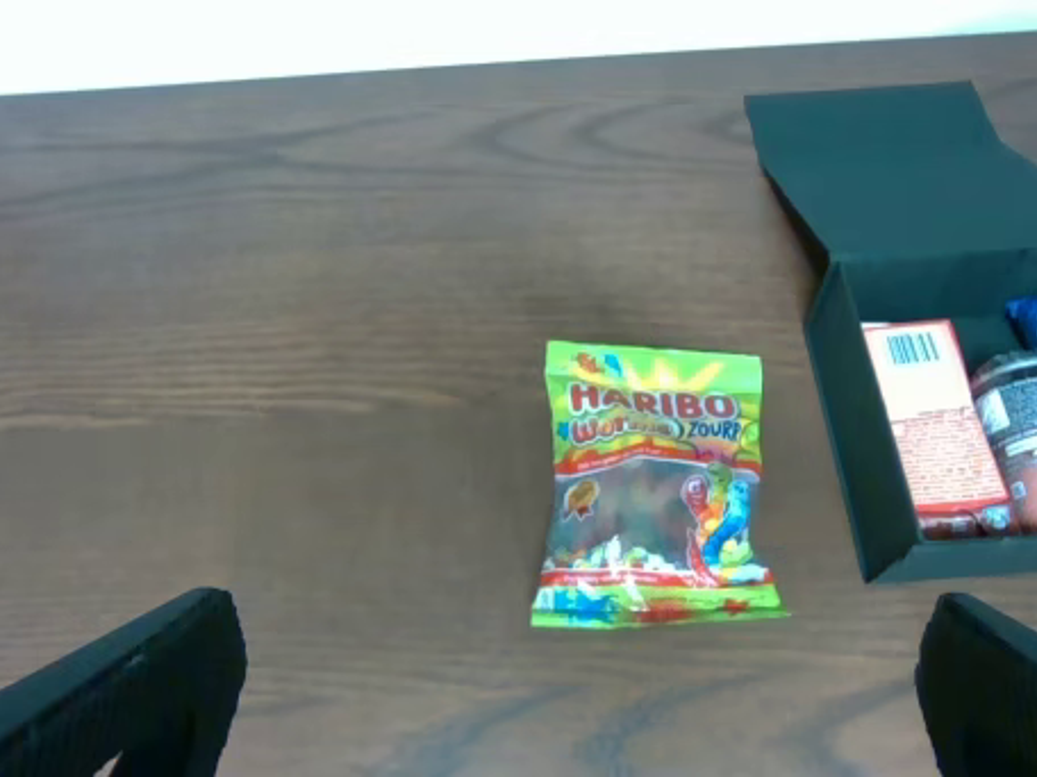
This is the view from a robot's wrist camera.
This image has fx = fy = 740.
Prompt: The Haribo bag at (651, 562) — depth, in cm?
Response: 41.4

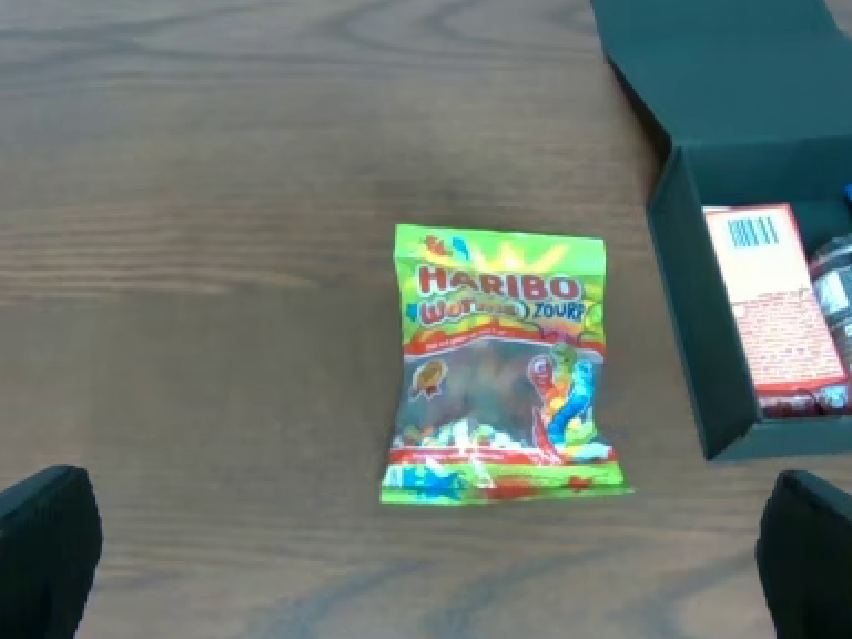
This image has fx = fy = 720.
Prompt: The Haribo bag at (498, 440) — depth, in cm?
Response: 41.3

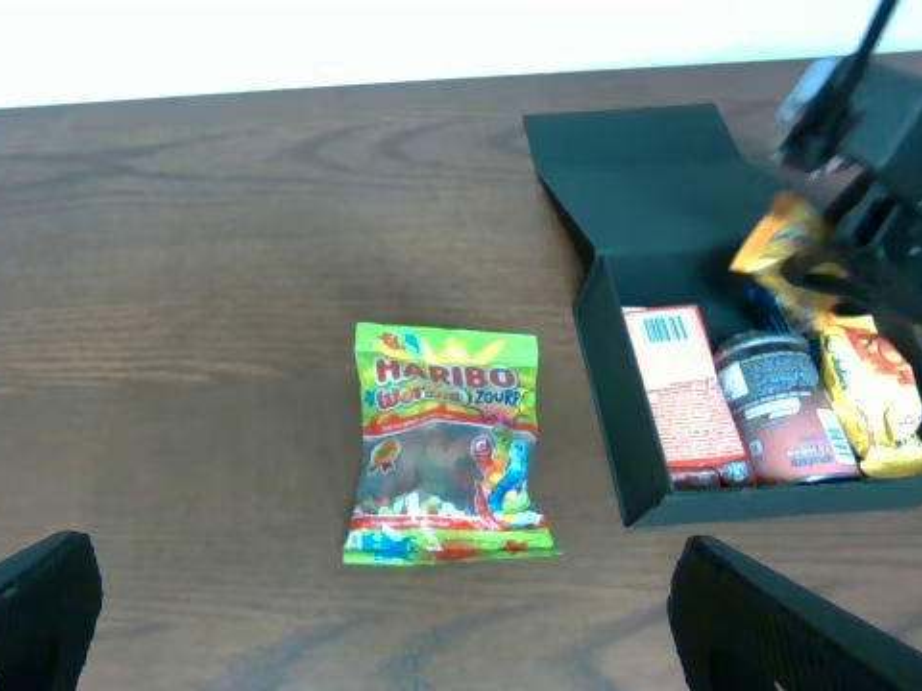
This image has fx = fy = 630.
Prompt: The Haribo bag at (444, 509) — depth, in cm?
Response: 41.3

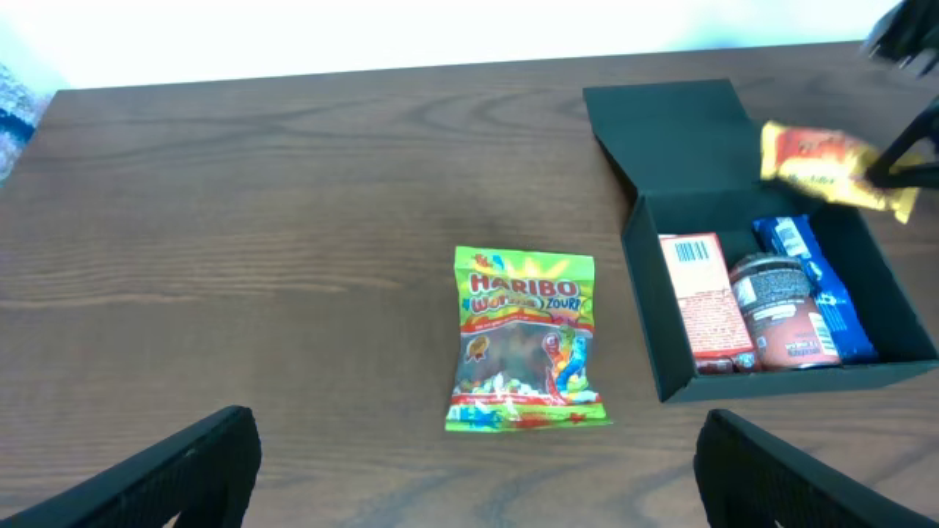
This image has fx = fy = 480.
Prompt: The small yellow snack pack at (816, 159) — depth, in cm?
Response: 37.4

